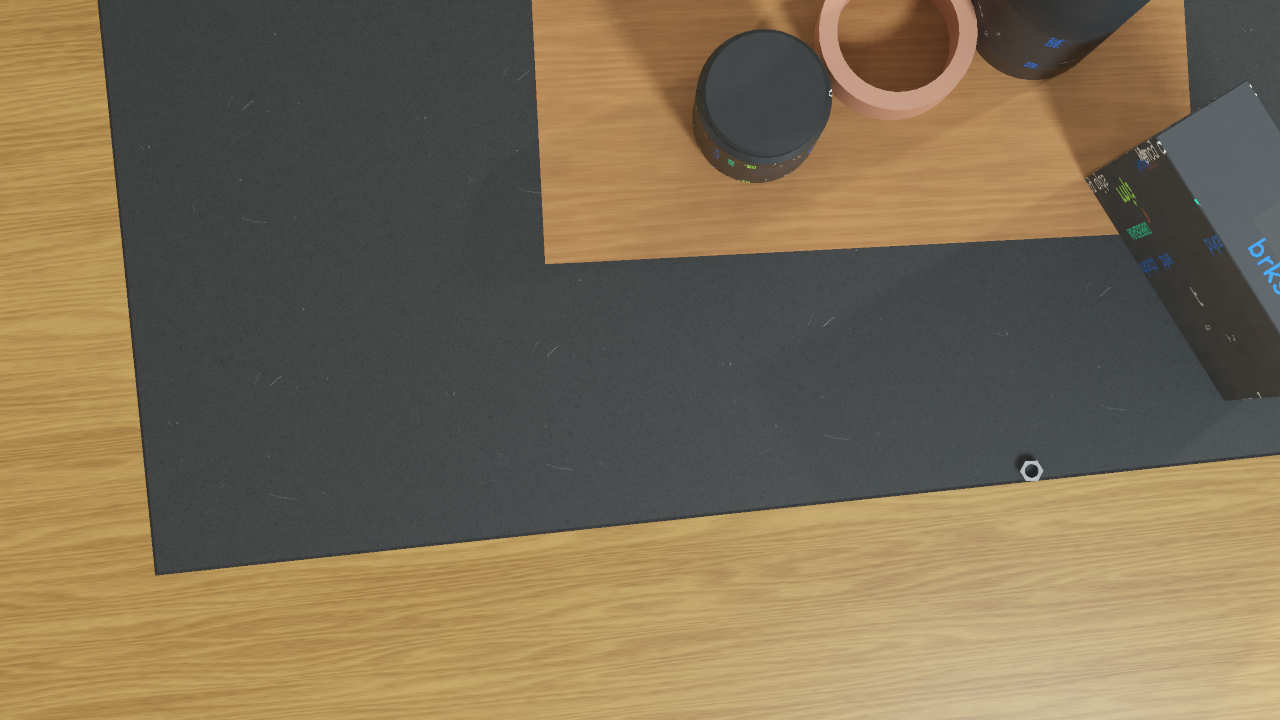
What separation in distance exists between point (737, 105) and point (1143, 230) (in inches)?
10.55

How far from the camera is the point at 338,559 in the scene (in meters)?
2.48

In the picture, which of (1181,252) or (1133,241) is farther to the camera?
(1133,241)

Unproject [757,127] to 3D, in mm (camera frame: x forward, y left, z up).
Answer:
(1463, -69, 137)

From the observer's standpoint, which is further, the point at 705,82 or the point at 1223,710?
the point at 1223,710

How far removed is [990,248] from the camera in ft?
5.22

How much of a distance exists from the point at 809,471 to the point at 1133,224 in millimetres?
255

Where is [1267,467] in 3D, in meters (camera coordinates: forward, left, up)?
(2.480, -0.625, -0.107)

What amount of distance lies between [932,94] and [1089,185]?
0.13 meters

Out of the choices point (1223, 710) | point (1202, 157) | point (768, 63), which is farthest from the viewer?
point (1223, 710)

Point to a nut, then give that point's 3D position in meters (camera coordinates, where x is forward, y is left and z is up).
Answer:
(1037, 474), at (1.581, -0.252, -0.073)

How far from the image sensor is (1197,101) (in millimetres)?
1595

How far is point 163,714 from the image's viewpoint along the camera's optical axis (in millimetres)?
2471

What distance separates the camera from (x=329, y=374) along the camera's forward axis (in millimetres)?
1589

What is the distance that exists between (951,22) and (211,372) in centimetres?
52.0

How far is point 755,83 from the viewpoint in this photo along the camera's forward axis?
1464mm

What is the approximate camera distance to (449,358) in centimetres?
159.0

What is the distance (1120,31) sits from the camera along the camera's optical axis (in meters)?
1.60
